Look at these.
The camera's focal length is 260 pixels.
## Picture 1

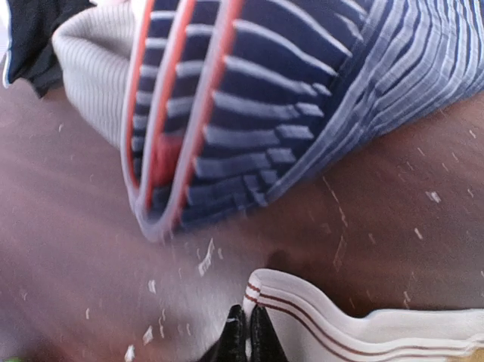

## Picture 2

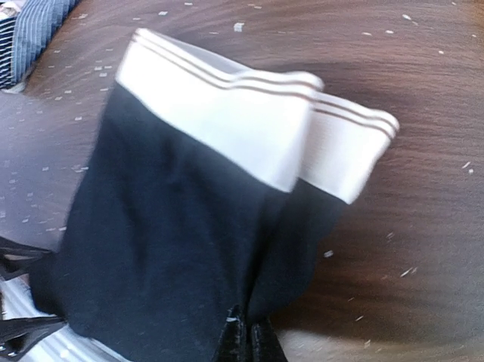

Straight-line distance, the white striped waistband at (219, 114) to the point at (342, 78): 64 mm.
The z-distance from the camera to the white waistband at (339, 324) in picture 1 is 90 mm.
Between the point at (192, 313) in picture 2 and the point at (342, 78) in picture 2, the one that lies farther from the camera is the point at (192, 313) in picture 2.
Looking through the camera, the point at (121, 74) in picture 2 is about 158 mm away.
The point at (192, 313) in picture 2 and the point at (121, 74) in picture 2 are 166 mm apart.
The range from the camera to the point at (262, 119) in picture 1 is 51 mm.
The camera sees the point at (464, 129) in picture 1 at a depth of 93 mm.
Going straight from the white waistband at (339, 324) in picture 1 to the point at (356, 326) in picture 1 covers 8 mm.
